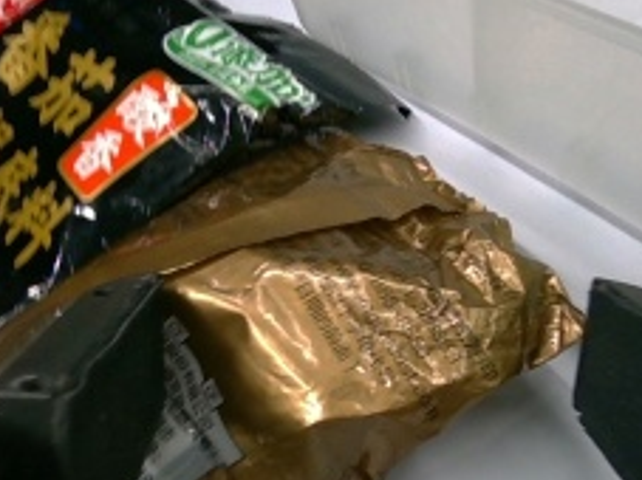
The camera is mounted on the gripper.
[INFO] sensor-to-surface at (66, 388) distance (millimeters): 60
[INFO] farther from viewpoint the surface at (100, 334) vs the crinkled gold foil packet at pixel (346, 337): crinkled gold foil packet at pixel (346, 337)
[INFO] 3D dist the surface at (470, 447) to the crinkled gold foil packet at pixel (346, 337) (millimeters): 37
